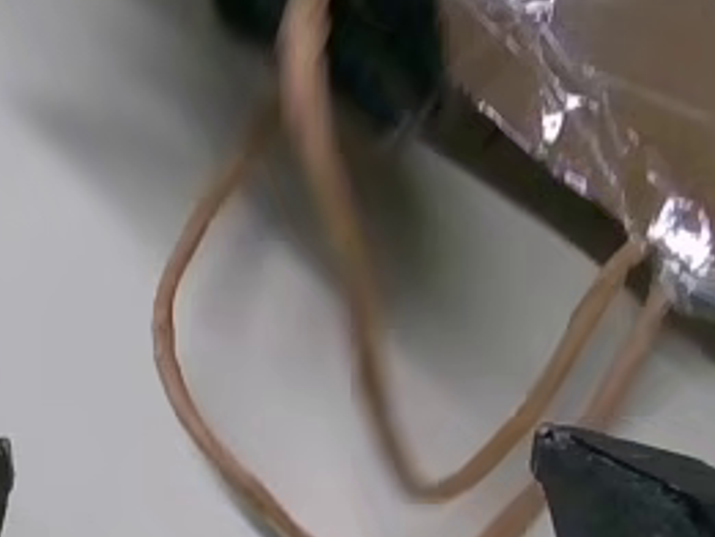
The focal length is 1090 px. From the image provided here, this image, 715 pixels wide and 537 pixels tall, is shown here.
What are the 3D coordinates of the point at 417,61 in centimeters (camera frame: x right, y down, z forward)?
(0.8, -2.8, 15.5)

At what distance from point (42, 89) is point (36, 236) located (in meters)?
0.037

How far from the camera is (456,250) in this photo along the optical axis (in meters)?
0.188

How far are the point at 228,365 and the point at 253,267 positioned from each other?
20 millimetres

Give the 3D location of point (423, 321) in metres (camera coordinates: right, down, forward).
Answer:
(0.010, 0.009, 0.180)

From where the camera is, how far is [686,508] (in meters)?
0.079

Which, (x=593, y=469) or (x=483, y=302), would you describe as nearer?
(x=593, y=469)

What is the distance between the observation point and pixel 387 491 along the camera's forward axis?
16.3cm

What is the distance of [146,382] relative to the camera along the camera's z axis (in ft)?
0.572

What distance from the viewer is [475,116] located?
20.3 cm

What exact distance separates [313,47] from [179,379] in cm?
5.7

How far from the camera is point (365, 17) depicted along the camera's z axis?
153 millimetres

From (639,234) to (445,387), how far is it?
41mm

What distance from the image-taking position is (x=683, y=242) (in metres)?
0.183

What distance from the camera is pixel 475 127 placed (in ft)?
0.663

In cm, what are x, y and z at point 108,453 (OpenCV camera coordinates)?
(-3.9, 2.9, 16.6)

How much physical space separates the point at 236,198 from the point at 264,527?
0.207 feet

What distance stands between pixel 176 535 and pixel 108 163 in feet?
0.251

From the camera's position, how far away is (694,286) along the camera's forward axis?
7.10 inches
